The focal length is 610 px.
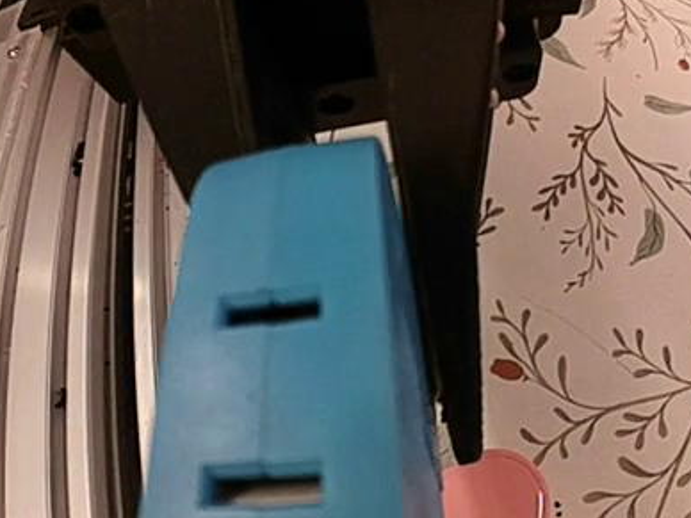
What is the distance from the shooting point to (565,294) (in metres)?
0.198

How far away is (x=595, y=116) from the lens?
238mm

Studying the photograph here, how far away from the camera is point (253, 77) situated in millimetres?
82

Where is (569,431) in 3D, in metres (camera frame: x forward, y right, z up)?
(0.173, 0.068, -0.053)

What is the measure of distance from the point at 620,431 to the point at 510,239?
79 millimetres

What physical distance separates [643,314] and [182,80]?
17.1cm

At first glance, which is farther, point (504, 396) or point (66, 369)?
point (66, 369)

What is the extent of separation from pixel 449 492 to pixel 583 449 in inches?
2.08

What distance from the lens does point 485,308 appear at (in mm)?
200

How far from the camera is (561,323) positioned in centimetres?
19.3

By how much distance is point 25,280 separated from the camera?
0.241 metres

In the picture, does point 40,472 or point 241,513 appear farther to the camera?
point 40,472

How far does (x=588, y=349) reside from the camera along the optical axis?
18.6 cm

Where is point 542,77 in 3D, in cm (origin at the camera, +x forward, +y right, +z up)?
(25.4, 8.8, 8.1)

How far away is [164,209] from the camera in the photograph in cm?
25.2

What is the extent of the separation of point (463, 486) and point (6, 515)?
6.42 inches

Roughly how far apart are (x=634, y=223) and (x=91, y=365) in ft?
0.690

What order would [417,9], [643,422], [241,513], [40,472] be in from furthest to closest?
[40,472] → [643,422] → [417,9] → [241,513]

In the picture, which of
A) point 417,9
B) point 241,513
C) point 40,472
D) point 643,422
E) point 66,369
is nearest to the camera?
point 241,513

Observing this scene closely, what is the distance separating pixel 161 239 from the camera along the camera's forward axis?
0.799 ft

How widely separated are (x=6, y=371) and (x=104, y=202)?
8.7 centimetres

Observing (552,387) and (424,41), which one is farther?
(552,387)

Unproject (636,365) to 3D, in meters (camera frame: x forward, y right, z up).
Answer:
(0.180, 0.094, -0.035)
